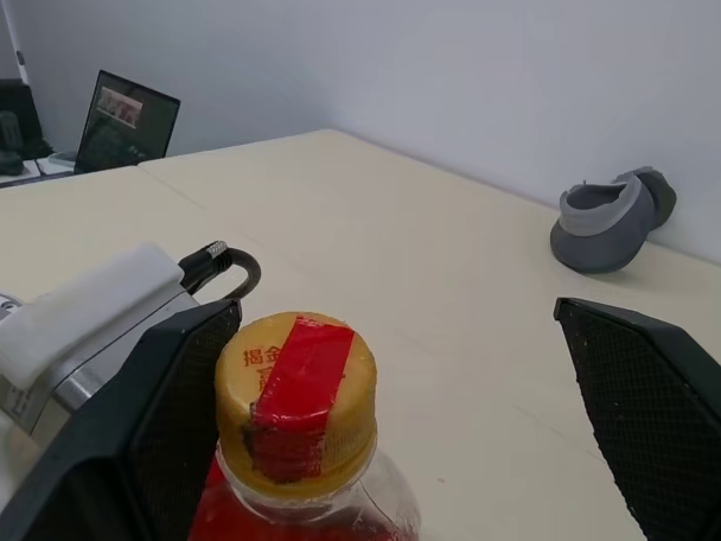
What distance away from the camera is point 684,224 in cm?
57.4

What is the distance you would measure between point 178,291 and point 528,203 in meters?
0.64

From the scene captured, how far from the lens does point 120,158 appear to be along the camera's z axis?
2.884 ft

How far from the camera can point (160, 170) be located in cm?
66.7

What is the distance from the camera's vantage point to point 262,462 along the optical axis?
79 millimetres

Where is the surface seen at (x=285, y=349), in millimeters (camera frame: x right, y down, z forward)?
(-14, 14, 84)

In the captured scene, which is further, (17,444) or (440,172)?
(440,172)

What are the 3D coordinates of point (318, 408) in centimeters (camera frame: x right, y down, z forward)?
(-0.7, 2.3, 7.8)

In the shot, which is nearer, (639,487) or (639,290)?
(639,487)

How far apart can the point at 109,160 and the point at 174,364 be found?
38.30 inches

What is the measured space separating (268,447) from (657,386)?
6.1cm

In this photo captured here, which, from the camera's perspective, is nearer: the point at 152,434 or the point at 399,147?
the point at 152,434

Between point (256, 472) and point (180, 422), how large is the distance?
1.9cm

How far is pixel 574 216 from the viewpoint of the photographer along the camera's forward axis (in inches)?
19.93

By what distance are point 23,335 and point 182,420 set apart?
54 millimetres

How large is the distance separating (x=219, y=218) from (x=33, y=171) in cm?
63.4

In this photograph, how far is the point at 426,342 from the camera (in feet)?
1.29

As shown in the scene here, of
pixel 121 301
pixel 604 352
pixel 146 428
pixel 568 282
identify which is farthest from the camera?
pixel 568 282

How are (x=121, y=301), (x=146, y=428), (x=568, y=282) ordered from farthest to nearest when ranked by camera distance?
(x=568, y=282)
(x=121, y=301)
(x=146, y=428)

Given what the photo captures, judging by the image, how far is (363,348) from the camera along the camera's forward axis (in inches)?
3.58

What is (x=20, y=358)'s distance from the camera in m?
0.10

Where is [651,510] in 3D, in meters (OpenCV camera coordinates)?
(0.045, 0.037, 0.072)

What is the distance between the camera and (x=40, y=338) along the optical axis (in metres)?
0.10
